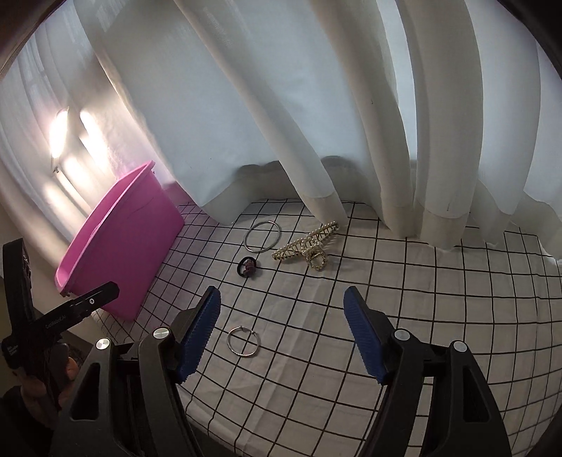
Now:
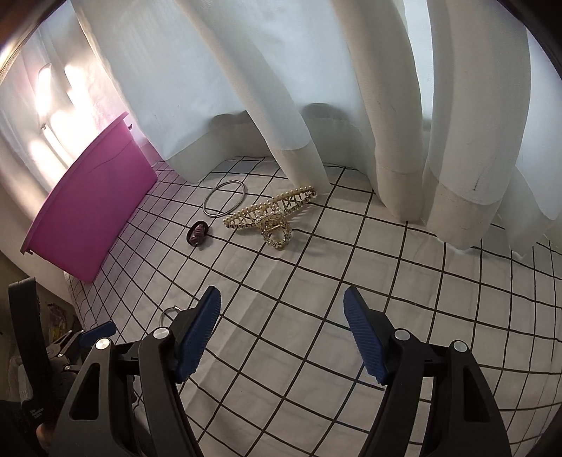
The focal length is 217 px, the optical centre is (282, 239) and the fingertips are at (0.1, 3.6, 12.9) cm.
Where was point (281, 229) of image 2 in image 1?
[320, 256]
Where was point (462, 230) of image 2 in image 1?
[445, 236]
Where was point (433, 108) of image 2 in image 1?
[417, 151]
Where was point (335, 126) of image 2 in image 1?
[346, 171]
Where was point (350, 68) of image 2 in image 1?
[359, 130]
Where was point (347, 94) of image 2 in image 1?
[356, 148]
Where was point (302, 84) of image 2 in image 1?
[321, 141]
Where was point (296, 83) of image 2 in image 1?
[317, 140]
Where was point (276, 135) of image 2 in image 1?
[308, 184]
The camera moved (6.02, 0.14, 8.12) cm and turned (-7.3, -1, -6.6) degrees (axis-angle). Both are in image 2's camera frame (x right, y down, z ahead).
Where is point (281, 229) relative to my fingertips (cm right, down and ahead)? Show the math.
In image 1: (320, 256)
Lens distortion: small
With the camera's turn undone = (320, 256) rotated by (7.3, 1, 6.6) degrees = (323, 233)
Parallax in x = 323 - 281 = 42 px
Pixels from centre = 323 - 282 = 41 px
Depth = (focal length × move right - pixels from centre × move ahead) / parallax = (217 × 6.02 - 41 × 8.12) / 42 = (1306.34 - 332.92) / 42 = 973.42 / 42 = 23.2 cm
Right of the camera = (x - centre x) × depth / focal length = (281 - 282) × 23.2 / 217 = -0.1 cm
Down from the camera = (y - centre y) × depth / focal length = (229 - 239) × 23.2 / 217 = -1.1 cm
Offset = (right, down, depth) - fingertips = (-0.1, -1.1, 23.2) - (0.1, 3.6, 12.9) = (-0.2, -4.7, 10.3) cm
Between the fingers? no
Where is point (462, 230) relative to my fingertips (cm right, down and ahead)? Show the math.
In image 1: (445, 236)
Lens distortion: too large to triangulate
Depth by eye ≈ 14.6 cm
Right of the camera ≈ 16.4 cm
Down from the camera ≈ -0.8 cm
Offset = (right, down, depth) - fingertips = (16.4, -0.8, 14.6) - (0.1, 3.6, 12.9) = (16.3, -4.4, 1.7) cm
Between the fingers? no
